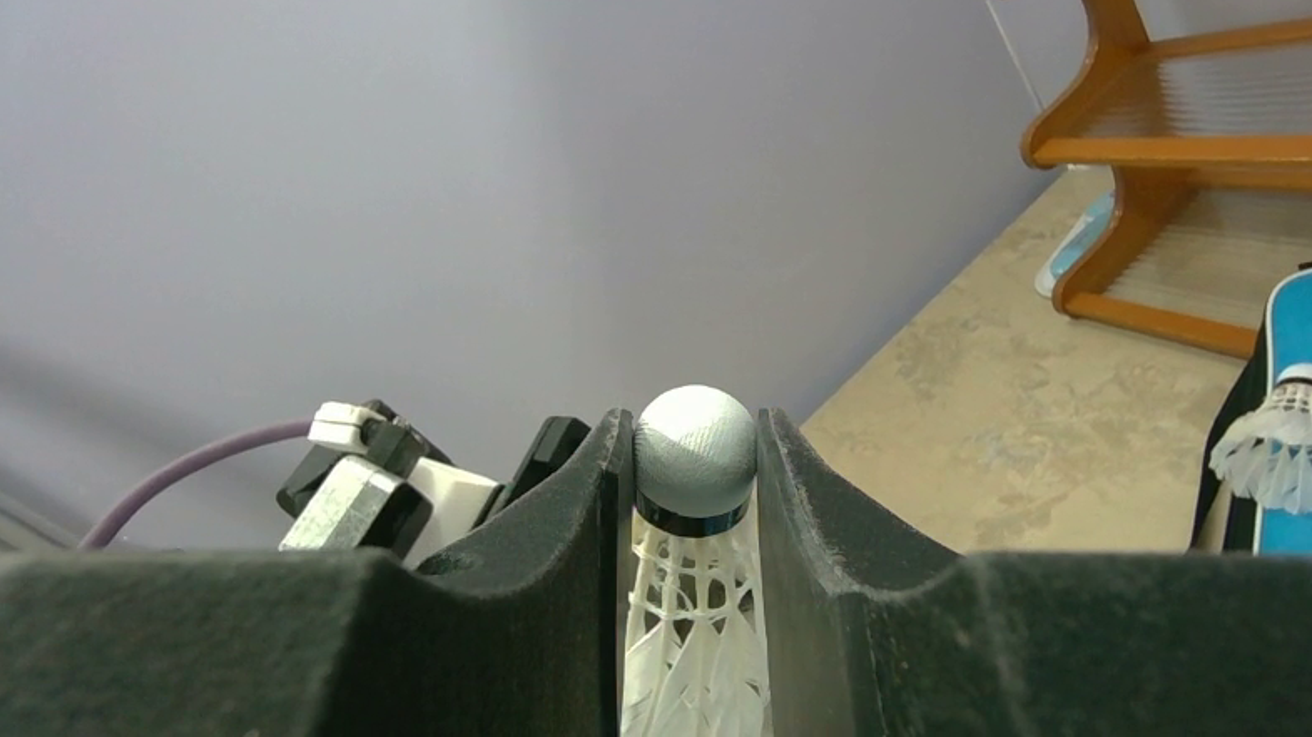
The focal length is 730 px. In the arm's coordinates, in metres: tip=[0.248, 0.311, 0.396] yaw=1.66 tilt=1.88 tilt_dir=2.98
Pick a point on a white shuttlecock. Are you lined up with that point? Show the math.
White shuttlecock: at (1279, 457)
Spot straight below the gripper: (697, 421)
Error right in the picture ≈ 0.161 m
Error up in the picture ≈ 0.191 m (measured in the arm's xy plane; from this camera angle, the point appears below the landing spot)
Picture right, in the arm's axes = (cos(yaw), sin(yaw)) = (cos(1.66), sin(1.66)) = (-0.089, 0.996)
Picture up, in the arm's axes = (-sin(yaw), cos(yaw)) = (-0.996, -0.089)
Move = error right × picture right + error up × picture up = 0.161 × (-0.089, 0.996) + 0.191 × (-0.996, -0.089) = (-0.205, 0.143) m
Target = tip + move = (0.248, 0.311) + (-0.205, 0.143) = (0.043, 0.454) m
Distance to move = √((-0.205)² + 0.143²) = 0.250 m
Lined up (within 0.02 m)? 0.250 ≥ 0.02, so no
